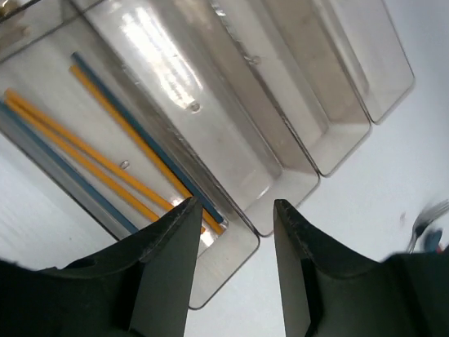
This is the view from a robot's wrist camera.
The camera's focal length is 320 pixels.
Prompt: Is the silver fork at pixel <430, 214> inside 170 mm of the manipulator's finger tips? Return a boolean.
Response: false

